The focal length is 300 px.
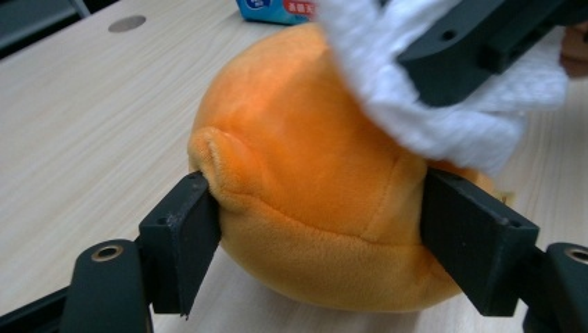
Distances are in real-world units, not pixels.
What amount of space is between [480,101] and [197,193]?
0.251 ft

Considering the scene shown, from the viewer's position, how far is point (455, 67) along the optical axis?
2.70 inches

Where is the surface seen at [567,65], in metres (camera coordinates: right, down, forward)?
(0.126, -0.046, 0.138)

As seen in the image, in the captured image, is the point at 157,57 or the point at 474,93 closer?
the point at 474,93

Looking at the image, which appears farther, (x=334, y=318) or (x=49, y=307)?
(x=334, y=318)

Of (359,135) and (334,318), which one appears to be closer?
(359,135)

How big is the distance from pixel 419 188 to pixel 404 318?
0.280ft

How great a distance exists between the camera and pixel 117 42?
0.359 m

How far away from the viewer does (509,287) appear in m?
0.066

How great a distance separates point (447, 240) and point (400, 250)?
0.012m

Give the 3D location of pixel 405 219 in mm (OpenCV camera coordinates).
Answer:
(31, 15, 82)

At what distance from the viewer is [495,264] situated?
6.5 centimetres

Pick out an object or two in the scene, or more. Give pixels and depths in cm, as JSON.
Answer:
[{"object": "plush ball", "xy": [305, 172], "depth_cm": 7.9}, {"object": "wipe", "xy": [444, 118], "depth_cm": 7.4}]

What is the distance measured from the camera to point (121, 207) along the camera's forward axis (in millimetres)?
197

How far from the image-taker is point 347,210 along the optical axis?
0.090m

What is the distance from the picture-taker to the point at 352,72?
0.228ft

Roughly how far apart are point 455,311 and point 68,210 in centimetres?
23.7

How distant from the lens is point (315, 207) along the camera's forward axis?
7.9 centimetres
